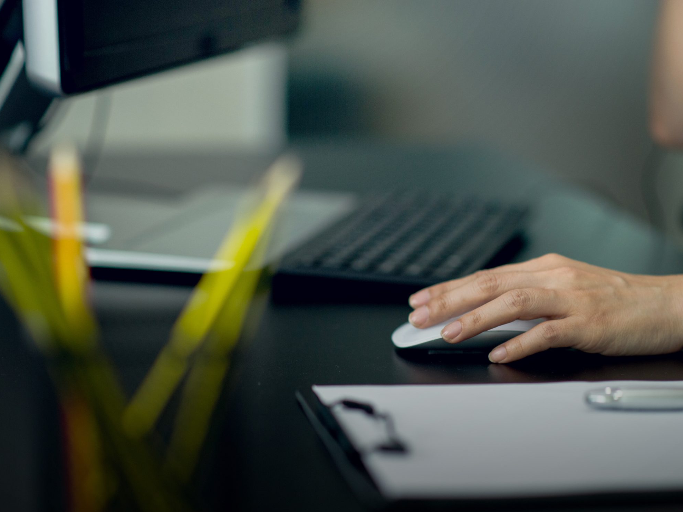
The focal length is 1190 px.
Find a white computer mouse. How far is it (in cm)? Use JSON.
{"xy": [473, 343], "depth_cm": 72.6}
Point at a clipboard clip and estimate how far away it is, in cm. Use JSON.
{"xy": [381, 416], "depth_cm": 60.7}
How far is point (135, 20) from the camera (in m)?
0.840
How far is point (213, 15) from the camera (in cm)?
95.3
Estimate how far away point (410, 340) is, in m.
0.729
